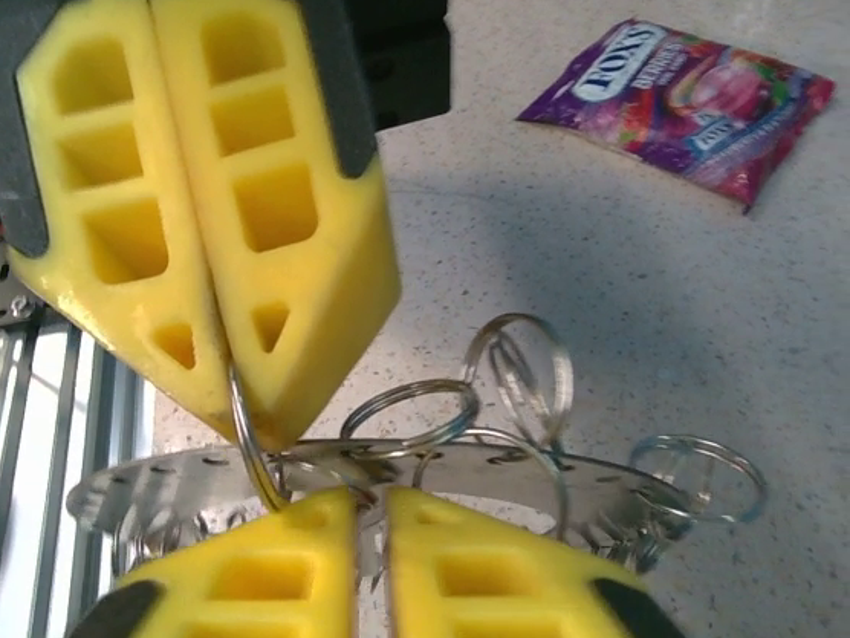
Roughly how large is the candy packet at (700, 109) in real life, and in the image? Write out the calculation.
Real size ≈ 15.9 cm
Endpoints: (574, 61), (793, 145)
Size in pixels = √((793 - 574)² + (145 - 61)²) = 235 px
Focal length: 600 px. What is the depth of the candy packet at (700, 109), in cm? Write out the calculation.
Distance = focal length · real size / size in pixels = 600 · 15.9 / 235 = 40.6 cm
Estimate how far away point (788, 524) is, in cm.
27.2
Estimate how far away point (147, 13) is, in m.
0.083
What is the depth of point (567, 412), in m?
0.307
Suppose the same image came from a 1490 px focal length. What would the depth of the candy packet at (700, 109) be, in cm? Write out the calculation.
Distance = focal length · real size / size in pixels = 1490 · 15.9 / 235 = 100.8 cm
